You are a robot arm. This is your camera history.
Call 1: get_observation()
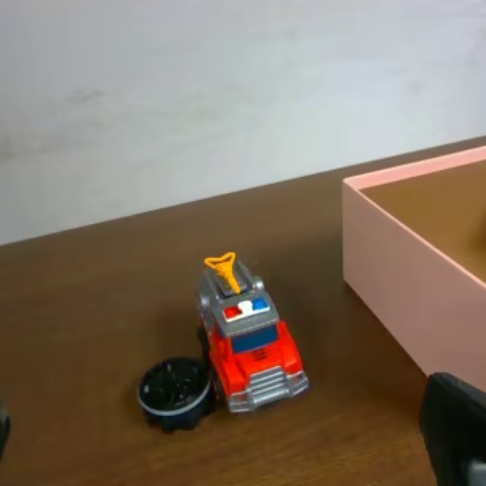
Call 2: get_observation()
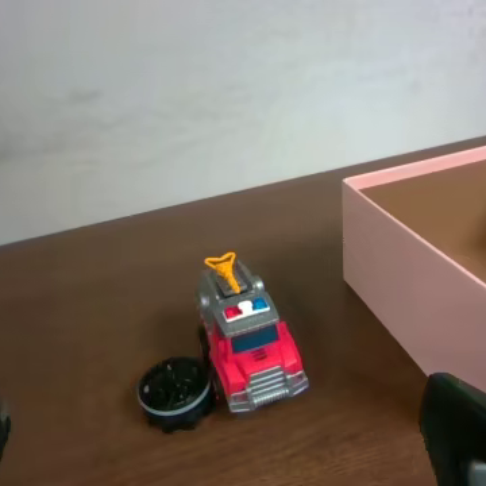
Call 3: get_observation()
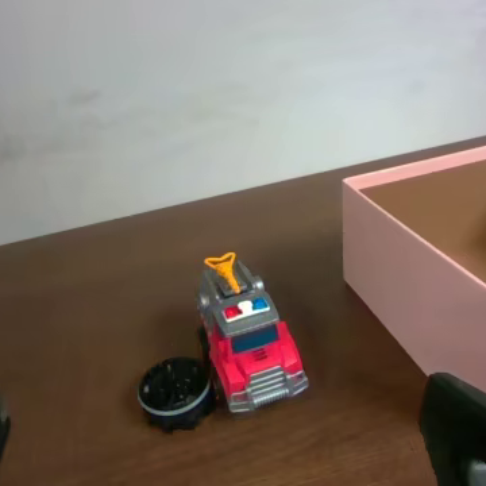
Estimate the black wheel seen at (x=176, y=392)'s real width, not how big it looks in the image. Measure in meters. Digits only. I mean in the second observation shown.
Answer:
0.053
